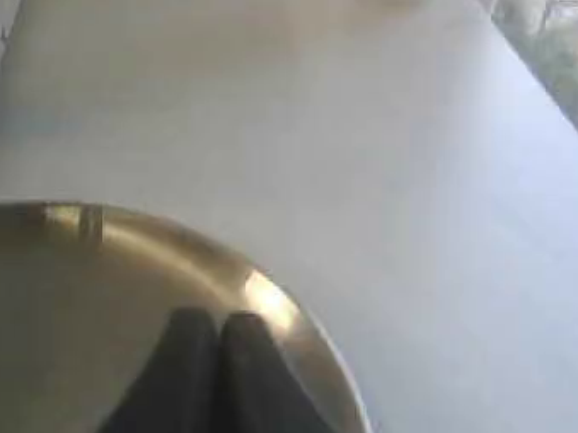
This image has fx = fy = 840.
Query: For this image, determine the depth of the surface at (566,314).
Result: About 14.1 inches.
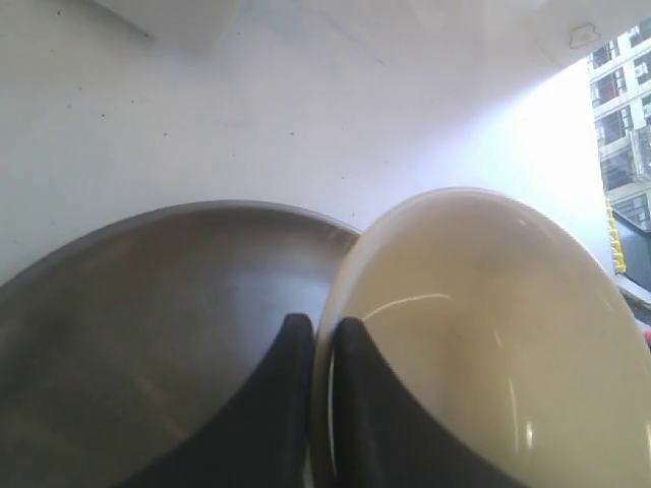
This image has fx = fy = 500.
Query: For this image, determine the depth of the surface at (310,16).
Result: About 11.2 inches.
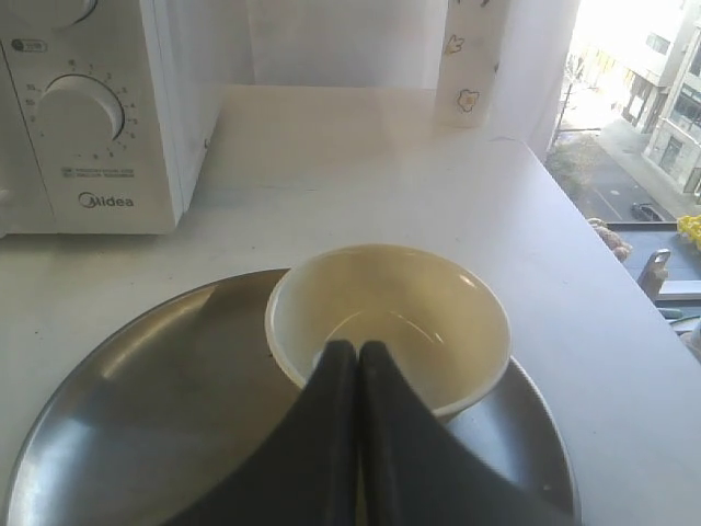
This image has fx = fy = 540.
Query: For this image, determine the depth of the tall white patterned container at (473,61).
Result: About 22.1 inches.
